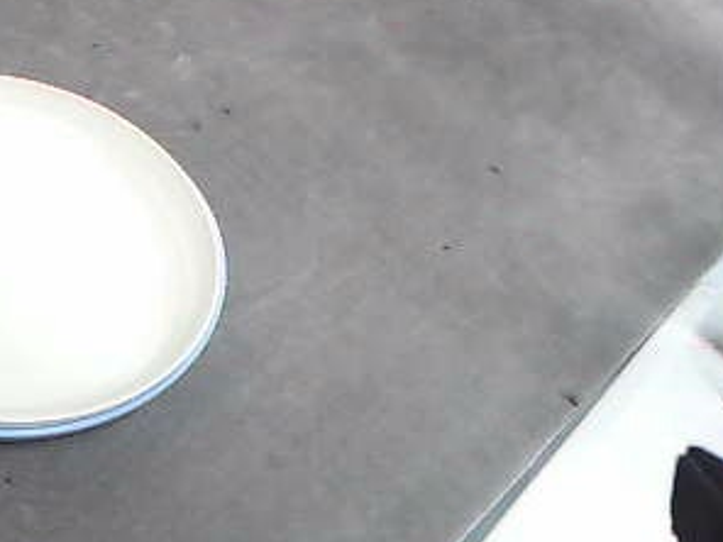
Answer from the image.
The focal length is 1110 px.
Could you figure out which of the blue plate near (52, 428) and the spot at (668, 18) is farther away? the spot at (668, 18)
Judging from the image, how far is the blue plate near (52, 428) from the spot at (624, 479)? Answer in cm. 27.5 cm
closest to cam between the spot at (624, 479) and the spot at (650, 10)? the spot at (624, 479)
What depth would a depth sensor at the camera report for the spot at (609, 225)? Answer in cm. 67.8 cm
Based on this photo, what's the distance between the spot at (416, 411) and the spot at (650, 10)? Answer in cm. 45.3 cm
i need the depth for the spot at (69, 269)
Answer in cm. 52.1 cm
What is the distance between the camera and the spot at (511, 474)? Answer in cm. 53.7 cm
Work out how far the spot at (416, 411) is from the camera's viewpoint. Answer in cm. 54.2 cm
